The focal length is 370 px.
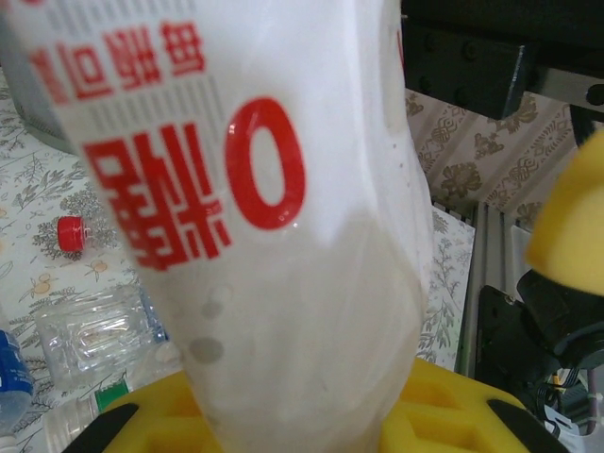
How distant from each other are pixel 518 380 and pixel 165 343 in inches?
13.63

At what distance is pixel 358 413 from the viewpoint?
0.200ft

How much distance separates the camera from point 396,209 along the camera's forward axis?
7.1 cm

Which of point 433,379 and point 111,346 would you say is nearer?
point 433,379

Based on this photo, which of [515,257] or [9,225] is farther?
[515,257]

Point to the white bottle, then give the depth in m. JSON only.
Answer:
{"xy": [283, 245], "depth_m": 0.056}

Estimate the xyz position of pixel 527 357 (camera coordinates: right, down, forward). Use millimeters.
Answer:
(218, 128, 358)

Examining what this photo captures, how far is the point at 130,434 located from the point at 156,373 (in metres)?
0.21

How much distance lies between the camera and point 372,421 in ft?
0.21

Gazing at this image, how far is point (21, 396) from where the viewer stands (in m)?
0.22

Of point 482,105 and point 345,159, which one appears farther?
point 482,105

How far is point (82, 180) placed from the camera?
0.41 meters

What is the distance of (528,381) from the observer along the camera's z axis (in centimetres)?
37.1

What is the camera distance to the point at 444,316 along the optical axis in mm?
432

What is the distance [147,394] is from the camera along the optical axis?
0.223 ft

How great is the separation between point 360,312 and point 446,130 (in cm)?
60.6

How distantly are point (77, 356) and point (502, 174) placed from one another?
0.62 meters

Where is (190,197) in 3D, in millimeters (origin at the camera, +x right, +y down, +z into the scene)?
(-15, -4, 47)
